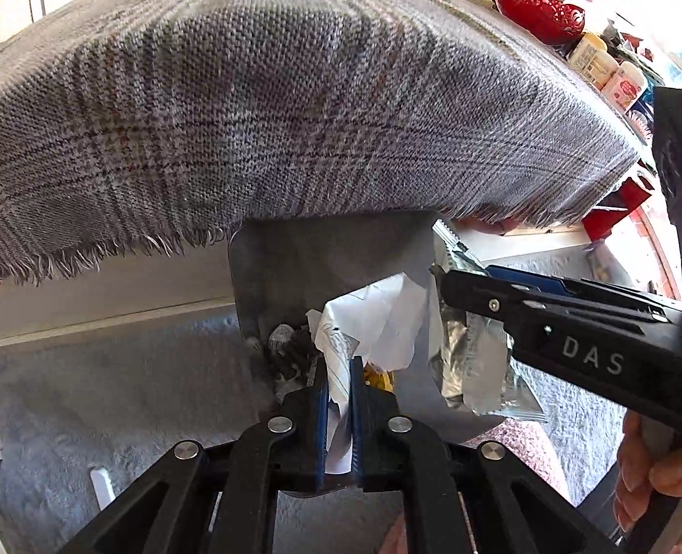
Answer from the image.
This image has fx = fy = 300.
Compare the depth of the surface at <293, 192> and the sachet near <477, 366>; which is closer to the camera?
the sachet near <477, 366>

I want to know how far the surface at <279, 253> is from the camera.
0.208 metres

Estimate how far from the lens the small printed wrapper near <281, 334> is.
0.184 metres

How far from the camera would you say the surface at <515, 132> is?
0.171 metres

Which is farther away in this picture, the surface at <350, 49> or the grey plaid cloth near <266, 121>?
the grey plaid cloth near <266, 121>

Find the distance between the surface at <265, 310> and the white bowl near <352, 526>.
This image doesn't seem to have a white bowl in it.

